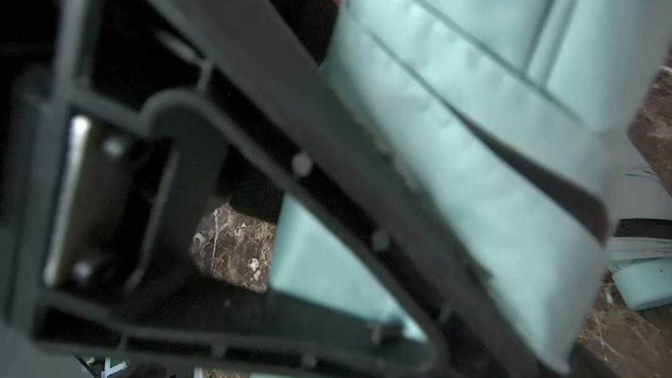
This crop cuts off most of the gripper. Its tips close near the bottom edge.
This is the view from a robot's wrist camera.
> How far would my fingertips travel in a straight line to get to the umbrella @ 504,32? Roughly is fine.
Something like 8 cm.
